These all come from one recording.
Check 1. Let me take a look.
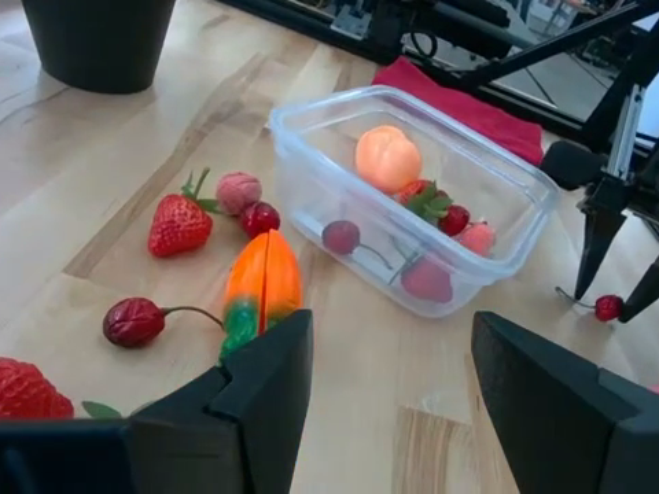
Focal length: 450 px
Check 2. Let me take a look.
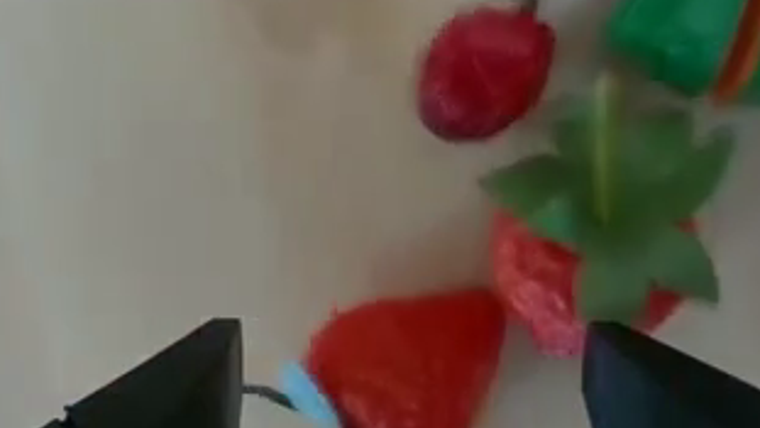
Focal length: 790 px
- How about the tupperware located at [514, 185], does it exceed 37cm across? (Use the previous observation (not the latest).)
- No
